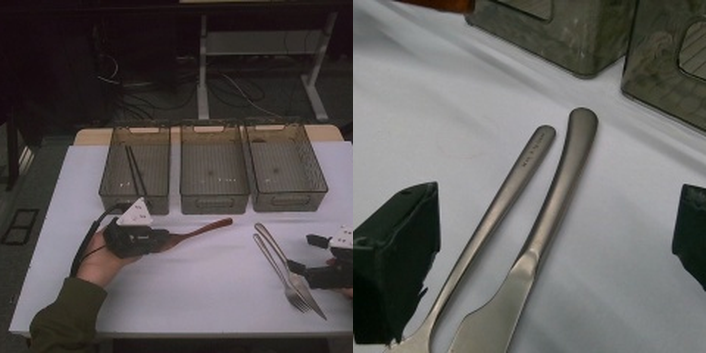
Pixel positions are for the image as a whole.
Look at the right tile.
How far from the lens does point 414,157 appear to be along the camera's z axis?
18.7cm

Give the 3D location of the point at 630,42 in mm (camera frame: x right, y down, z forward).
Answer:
(60, -80, 191)

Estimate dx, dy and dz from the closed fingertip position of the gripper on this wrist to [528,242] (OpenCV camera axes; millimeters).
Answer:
(-8, 23, 34)

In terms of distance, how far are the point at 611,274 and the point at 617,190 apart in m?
0.05

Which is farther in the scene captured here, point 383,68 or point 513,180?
point 383,68

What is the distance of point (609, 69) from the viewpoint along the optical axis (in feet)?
0.77

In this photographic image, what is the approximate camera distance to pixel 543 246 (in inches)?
5.70

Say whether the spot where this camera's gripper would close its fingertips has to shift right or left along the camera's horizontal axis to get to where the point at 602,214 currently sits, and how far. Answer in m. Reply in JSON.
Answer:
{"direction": "right", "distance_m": 0.028}

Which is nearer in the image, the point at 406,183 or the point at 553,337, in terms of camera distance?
the point at 553,337

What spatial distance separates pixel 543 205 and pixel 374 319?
0.10 meters

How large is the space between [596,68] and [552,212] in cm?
12.2

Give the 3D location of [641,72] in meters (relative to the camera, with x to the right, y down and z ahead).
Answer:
(0.069, -0.063, 0.196)

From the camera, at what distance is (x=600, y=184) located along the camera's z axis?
16.7cm

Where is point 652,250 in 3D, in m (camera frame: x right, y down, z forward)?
(0.054, 0.033, 0.142)

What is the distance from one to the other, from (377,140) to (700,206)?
18.4 cm

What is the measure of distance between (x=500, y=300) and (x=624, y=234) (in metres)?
0.06

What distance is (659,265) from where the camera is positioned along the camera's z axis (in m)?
0.14

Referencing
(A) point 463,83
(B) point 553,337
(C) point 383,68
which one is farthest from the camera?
(C) point 383,68

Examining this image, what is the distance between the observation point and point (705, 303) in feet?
0.41

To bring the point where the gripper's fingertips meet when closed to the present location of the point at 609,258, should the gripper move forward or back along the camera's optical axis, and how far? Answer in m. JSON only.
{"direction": "forward", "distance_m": 0.028}

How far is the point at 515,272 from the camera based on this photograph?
0.449 ft

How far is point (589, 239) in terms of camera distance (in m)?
0.15

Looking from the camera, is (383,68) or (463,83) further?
(383,68)

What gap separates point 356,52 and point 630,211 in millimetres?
263

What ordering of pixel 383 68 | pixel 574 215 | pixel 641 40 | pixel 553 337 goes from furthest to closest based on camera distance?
pixel 383 68 → pixel 641 40 → pixel 574 215 → pixel 553 337

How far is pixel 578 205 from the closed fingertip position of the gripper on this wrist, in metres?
0.05

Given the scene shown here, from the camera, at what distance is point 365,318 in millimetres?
63
